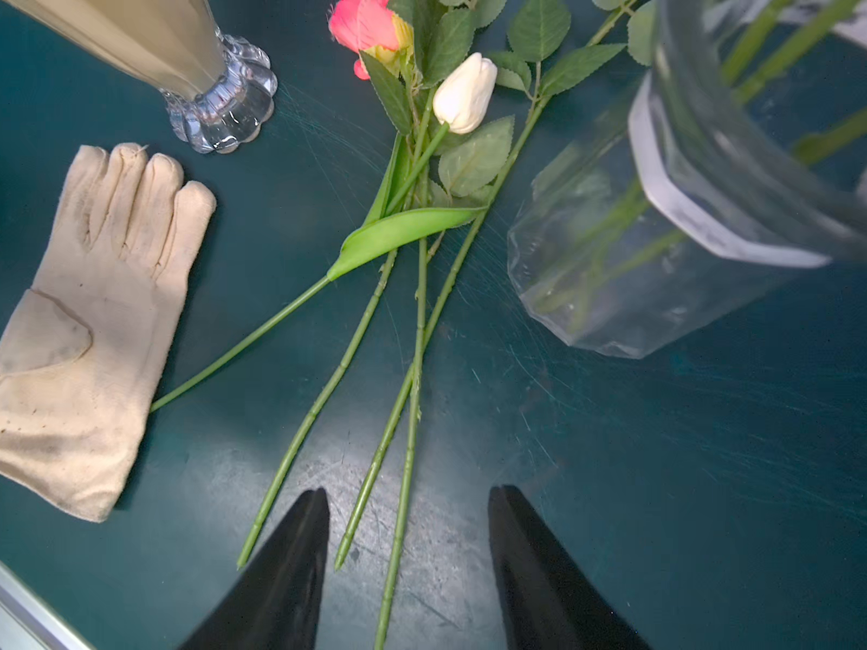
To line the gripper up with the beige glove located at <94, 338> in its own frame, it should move 236 mm left and 55 mm down.
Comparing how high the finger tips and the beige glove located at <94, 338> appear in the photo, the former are lower.
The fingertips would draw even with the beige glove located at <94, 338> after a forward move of 175 mm.
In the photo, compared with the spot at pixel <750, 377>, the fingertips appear lower.
